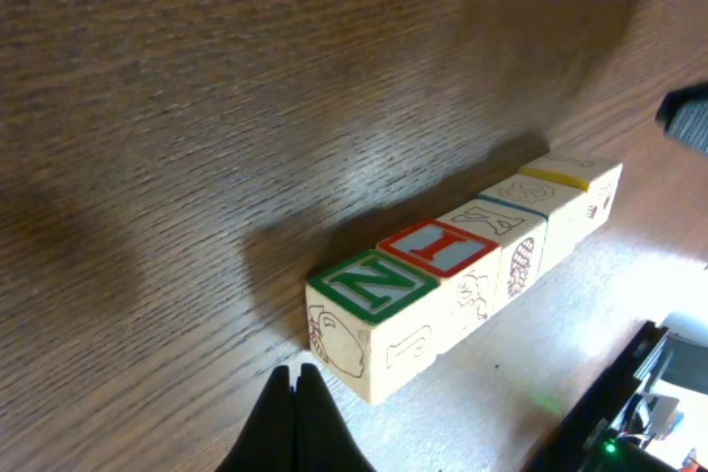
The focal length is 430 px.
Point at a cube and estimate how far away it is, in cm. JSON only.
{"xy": [529, 194], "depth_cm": 16.8}
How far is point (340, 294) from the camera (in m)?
0.124
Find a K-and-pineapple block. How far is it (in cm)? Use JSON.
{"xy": [511, 227], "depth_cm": 15.0}
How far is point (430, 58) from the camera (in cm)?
13.2
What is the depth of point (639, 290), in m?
0.409
